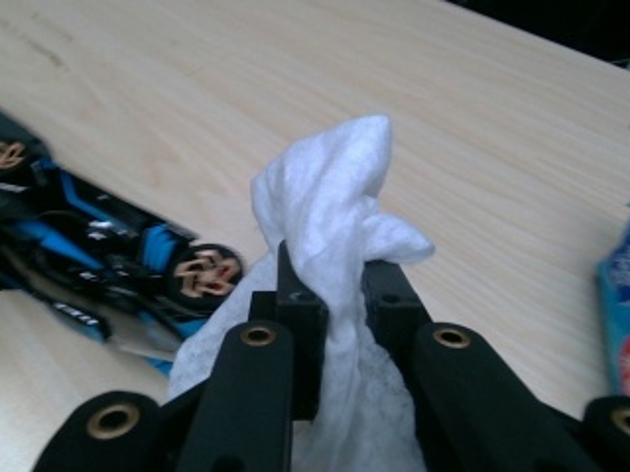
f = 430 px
How far off is the white wipe seen at (333, 215) from pixel (262, 140)? 18.2 cm
How much is the distance from pixel (459, 160) to pixel (432, 213)? 5.4 cm
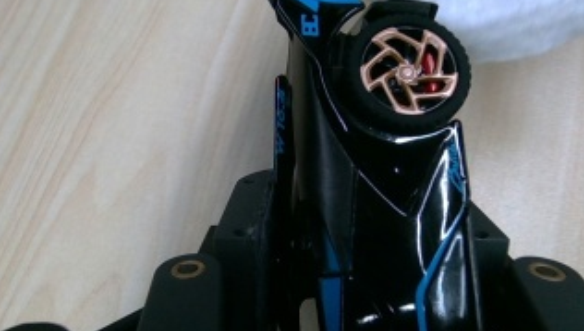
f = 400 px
How far off is the glossy black-and-blue toy racing car seen at (377, 204) from pixel (215, 174)? 8.1 cm
How much is the distance from pixel (239, 224) to pixel (477, 302)? 4.4 cm
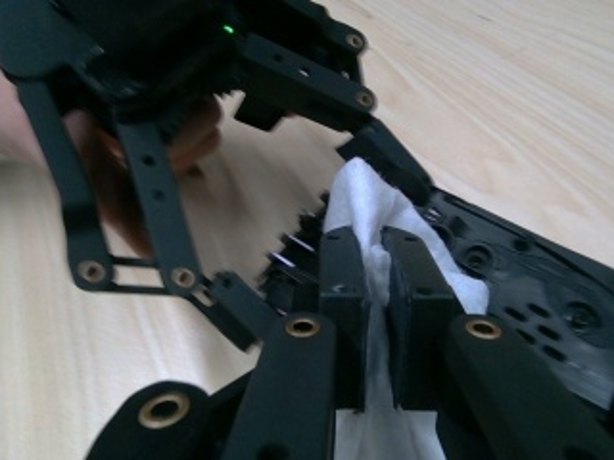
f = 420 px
How far off is pixel (236, 299) from pixel (472, 194)? 11.9 cm
How much is the distance from the white wipe seen at (371, 221) to pixel (511, 276)? 4.0 cm
